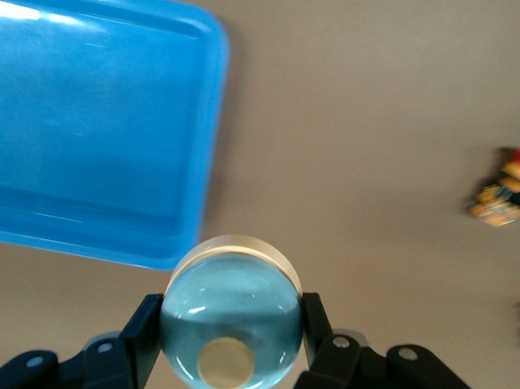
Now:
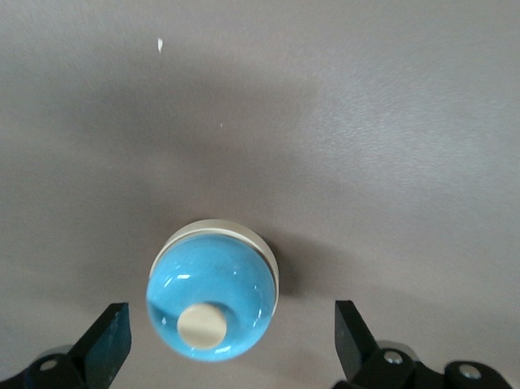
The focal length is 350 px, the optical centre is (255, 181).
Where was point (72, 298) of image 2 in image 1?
[392, 102]
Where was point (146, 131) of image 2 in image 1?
out of view
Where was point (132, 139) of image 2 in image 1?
[424, 1]
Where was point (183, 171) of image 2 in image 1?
[451, 13]
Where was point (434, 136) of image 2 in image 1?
out of view
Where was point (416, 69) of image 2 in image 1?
out of view
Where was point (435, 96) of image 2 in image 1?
out of view
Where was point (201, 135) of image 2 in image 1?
out of view
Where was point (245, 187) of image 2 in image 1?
[485, 14]
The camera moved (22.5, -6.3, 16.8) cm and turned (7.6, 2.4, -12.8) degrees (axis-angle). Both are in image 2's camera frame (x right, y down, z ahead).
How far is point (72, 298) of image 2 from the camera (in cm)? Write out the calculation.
Match in image 1: (392, 102)
Lens distortion: small
Corrected for the turn = (392, 102) rotated by (-7.6, -2.4, 12.8) degrees = (382, 180)
Shift in x = 382 - 72 = 310 px
Pixels from centre = 382 - 255 = 127 px
Depth = (focal length * move right - pixels from centre * move ahead) / shift = (350 * 22.5 - 127 * 16.8) / 310 = (7875 - 2133.6) / 310 = 5741.4 / 310 = 18.5 cm
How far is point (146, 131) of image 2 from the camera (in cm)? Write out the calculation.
Match in image 1: out of view, so can't triangulate
Depth by eye ≈ 16.5 cm
